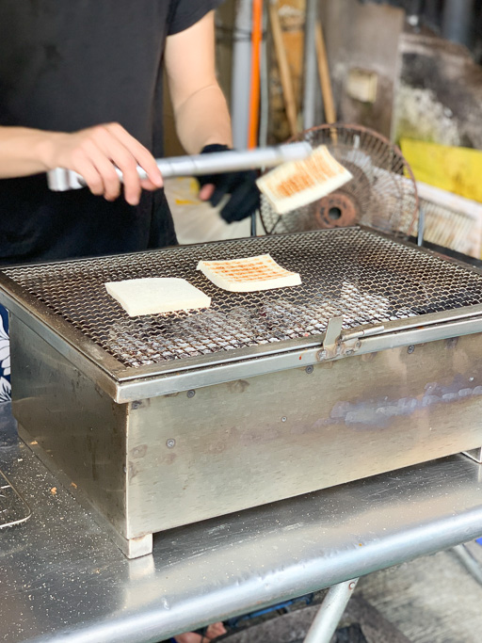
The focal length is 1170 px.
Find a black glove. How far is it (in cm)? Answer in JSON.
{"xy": [232, 187], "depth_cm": 151.5}
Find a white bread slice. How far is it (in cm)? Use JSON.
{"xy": [156, 296], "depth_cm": 131.2}
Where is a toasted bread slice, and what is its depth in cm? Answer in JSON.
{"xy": [249, 274], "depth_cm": 140.0}
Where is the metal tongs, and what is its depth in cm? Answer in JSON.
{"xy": [198, 164], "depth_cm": 136.2}
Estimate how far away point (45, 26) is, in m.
1.633
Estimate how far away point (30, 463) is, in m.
1.391
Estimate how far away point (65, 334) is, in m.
1.235
